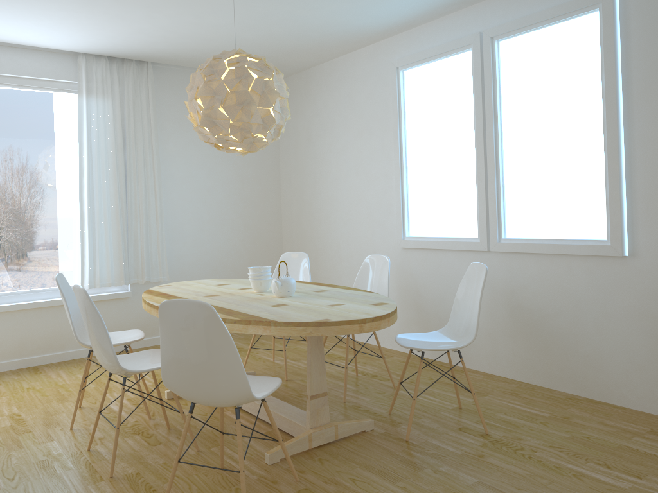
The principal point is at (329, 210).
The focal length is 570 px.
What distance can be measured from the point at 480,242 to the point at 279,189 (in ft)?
9.19

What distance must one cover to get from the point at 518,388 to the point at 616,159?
1612mm

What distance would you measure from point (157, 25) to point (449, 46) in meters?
2.25

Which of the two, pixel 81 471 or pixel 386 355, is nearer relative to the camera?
pixel 81 471

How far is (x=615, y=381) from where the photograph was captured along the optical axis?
134 inches

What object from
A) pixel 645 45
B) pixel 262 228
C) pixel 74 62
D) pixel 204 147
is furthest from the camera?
pixel 262 228

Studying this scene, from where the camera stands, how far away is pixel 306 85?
19.3 ft

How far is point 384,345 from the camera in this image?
16.5 feet

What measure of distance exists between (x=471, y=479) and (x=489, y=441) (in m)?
0.45

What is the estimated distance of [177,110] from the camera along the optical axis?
18.5 ft

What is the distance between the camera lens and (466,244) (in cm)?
423

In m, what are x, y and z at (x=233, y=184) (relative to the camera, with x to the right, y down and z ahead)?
(-1.01, -0.28, 6.00)

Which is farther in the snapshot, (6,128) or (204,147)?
(204,147)

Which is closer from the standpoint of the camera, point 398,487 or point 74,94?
point 398,487

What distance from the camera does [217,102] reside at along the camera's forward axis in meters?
3.18

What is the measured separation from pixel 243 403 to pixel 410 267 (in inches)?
106

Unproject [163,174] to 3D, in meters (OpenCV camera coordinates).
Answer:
(-1.61, -0.35, 5.54)

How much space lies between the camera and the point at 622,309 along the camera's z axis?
3.36 metres

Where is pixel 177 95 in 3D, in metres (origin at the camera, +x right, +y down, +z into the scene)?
(-1.50, -1.15, 5.65)

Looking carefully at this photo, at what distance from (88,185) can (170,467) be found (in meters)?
3.03

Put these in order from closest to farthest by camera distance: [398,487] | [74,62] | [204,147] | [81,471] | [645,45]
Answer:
[398,487], [81,471], [645,45], [74,62], [204,147]

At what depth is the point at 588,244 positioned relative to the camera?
3.49 metres

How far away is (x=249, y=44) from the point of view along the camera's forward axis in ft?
16.3
